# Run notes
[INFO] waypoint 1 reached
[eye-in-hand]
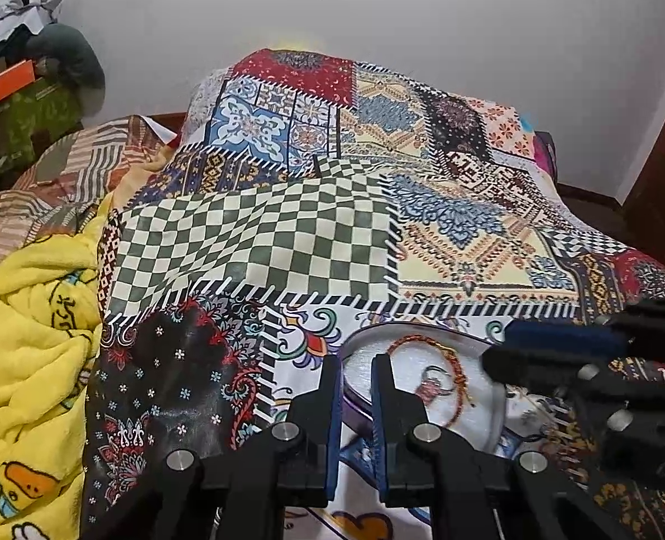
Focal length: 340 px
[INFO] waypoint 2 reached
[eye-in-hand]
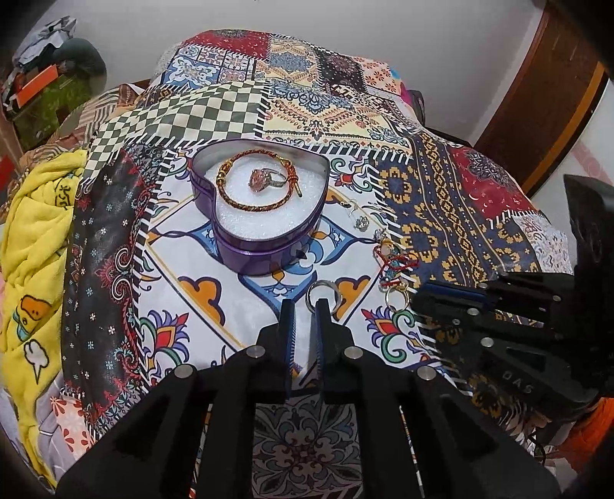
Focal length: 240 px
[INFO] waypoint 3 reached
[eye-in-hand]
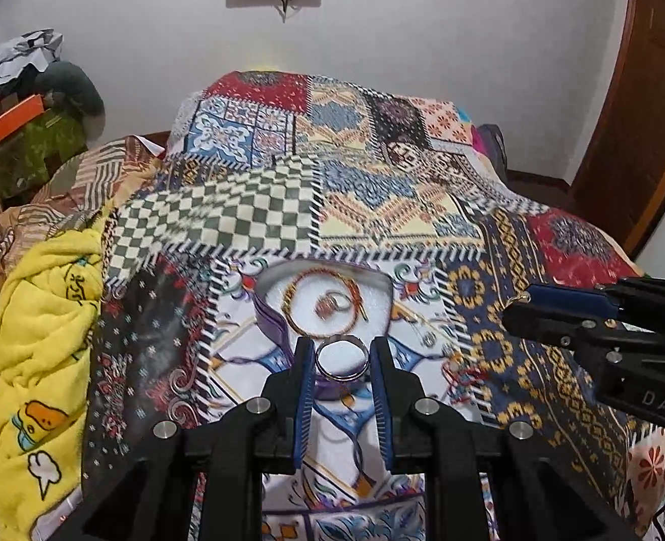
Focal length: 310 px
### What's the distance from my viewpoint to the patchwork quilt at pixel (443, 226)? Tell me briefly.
30.4 centimeters.

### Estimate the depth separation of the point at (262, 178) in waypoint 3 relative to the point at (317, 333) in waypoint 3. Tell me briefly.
by 12.0 centimeters

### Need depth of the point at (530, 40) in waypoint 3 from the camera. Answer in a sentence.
It's 106.4 centimeters away.

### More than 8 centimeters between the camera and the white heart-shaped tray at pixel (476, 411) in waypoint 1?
yes

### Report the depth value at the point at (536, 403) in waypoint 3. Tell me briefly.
18.7 centimeters or so.

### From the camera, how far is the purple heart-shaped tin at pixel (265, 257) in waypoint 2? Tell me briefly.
12.8 centimeters from the camera.

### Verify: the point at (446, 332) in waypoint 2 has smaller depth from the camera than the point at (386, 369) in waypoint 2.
no

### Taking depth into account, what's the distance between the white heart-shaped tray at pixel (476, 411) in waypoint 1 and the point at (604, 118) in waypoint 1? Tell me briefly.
Roughly 200.8 centimeters in a straight line.

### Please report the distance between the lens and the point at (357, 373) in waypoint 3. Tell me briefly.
17.7 centimeters or so.

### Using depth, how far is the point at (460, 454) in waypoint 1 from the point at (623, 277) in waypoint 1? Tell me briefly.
Approximately 35.8 centimeters.

